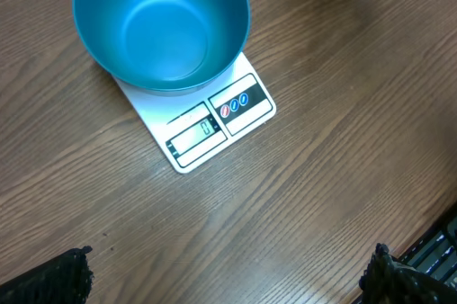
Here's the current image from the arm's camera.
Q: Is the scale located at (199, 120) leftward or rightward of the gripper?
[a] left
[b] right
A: [a] left
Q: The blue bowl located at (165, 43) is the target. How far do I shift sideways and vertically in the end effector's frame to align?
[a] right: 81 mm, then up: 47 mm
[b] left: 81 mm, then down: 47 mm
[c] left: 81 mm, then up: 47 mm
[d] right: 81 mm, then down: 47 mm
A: [c] left: 81 mm, then up: 47 mm
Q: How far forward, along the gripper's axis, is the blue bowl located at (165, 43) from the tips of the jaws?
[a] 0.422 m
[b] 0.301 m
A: [b] 0.301 m
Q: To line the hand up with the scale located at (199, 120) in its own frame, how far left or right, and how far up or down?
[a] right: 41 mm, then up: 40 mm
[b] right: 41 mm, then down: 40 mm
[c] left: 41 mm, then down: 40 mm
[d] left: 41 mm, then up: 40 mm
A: [c] left: 41 mm, then down: 40 mm
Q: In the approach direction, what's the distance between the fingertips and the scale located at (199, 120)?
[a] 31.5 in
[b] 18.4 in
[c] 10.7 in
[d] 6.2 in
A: [c] 10.7 in
